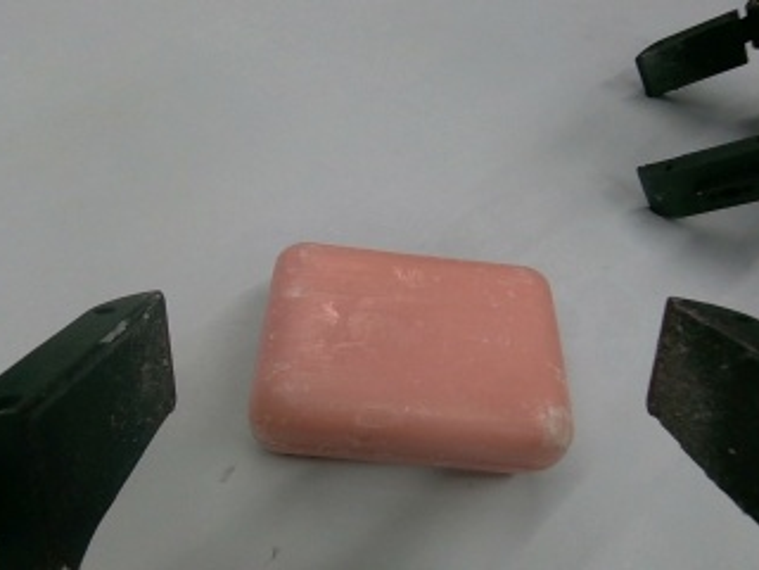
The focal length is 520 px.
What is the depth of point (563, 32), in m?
0.270
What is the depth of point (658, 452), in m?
0.145
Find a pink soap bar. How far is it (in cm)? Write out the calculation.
Location: (411, 362)
Opposite edges: (263, 345), (563, 371)
Size in pixels = sqrt((563 - 263)^2 + (371 - 345)^2) = 301 px
Actual size ≈ 7.2 cm
Distance = focal length * actual size / size in pixels = 520 * 7.2 / 301 = 12.4 cm
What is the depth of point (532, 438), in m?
0.117
